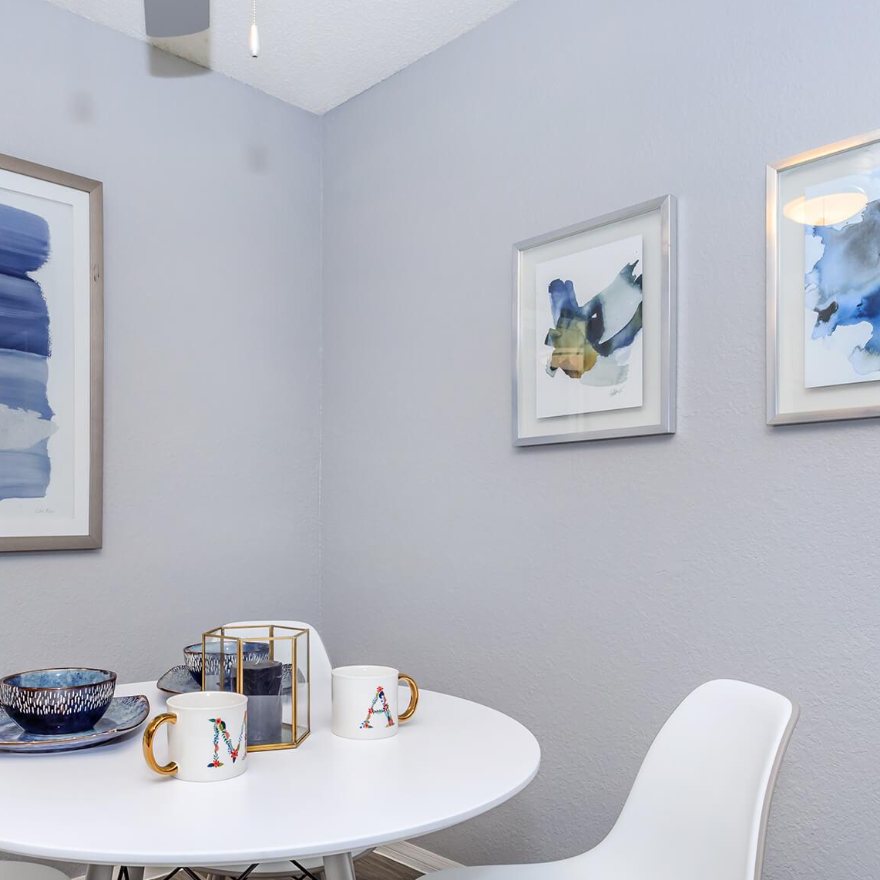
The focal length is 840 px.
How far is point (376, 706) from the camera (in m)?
1.324
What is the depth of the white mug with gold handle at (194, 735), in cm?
111.0
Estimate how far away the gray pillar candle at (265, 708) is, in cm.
128.3
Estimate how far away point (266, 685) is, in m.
1.324
